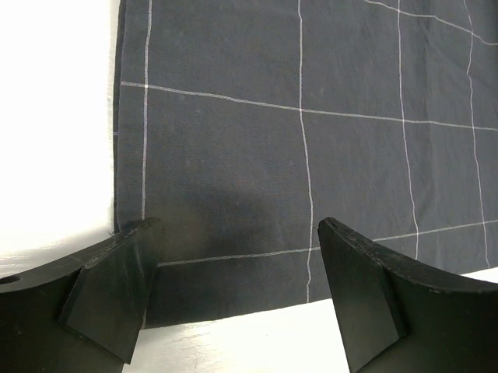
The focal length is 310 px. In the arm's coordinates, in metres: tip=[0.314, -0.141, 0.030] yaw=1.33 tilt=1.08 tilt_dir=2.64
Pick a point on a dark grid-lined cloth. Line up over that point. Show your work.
Dark grid-lined cloth: at (274, 116)
Where the gripper would land: (228, 224)
Gap right in the picture ~ 0.029 m
Gap up in the picture ~ 0.064 m
Picture right, in the arm's axes = (cos(yaw), sin(yaw)) = (cos(1.33), sin(1.33)) = (0.238, 0.971)
Picture up, in the arm's axes = (-sin(yaw), cos(yaw)) = (-0.971, 0.238)
Move = gap right * picture right + gap up * picture up = 0.029 * (0.238, 0.971) + 0.064 * (-0.971, 0.238) = (-0.055, 0.043) m
Target = tip + move = (0.314, -0.141) + (-0.055, 0.043) = (0.259, -0.098) m
Length of the move = sqrt((-0.055)**2 + 0.043**2) = 0.070 m
Lined up before the move (within 0.02 m)? 0.070 >= 0.02, so no
